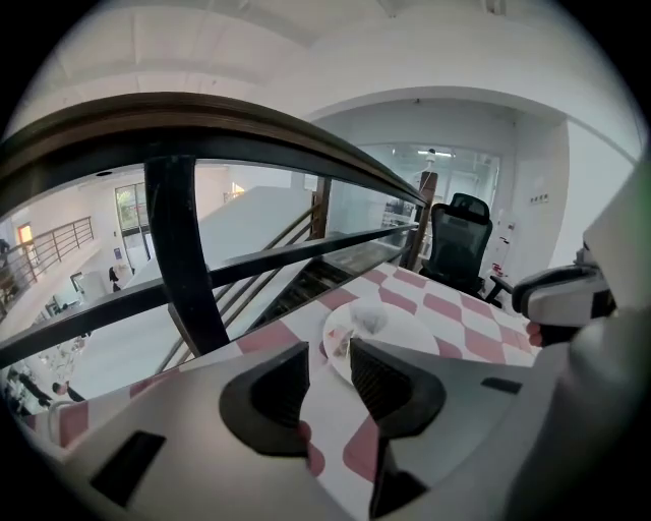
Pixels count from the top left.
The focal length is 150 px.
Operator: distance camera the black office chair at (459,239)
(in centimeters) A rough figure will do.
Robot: 90
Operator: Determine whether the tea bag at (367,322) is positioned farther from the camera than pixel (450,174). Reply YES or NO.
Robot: NO
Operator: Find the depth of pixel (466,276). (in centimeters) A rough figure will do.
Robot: 87
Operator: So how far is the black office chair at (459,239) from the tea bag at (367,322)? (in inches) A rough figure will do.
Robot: 46
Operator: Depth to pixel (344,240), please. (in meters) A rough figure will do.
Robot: 0.42
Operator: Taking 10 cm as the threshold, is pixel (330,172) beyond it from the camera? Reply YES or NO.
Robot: YES
